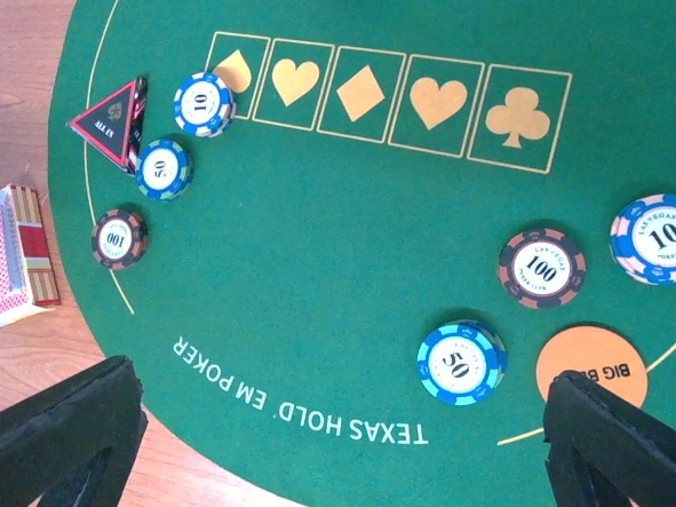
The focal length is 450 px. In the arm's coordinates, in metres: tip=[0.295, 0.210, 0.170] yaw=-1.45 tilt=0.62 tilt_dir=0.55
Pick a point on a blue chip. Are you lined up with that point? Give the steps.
Blue chip: at (459, 364)
Spot straight below the gripper: (429, 324)
Error right in the image ≈ 0.016 m
Error up in the image ≈ -0.018 m
Image right, in the arm's axes = (cos(yaw), sin(yaw)) = (cos(-1.45), sin(-1.45)) = (0.121, -0.993)
Image up, in the arm's axes = (-sin(yaw), cos(yaw)) = (0.993, 0.121)
Move = error right × image right + error up × image up = 0.016 × (0.121, -0.993) + (-0.018) × (0.993, 0.121) = (-0.016, -0.018) m
New position = tip + move = (0.295, 0.210) + (-0.016, -0.018) = (0.279, 0.192) m
Length of the move = √((-0.016)² + (-0.018)²) = 0.024 m
Lined up (within 0.02 m)? 0.024 ≥ 0.02, so no
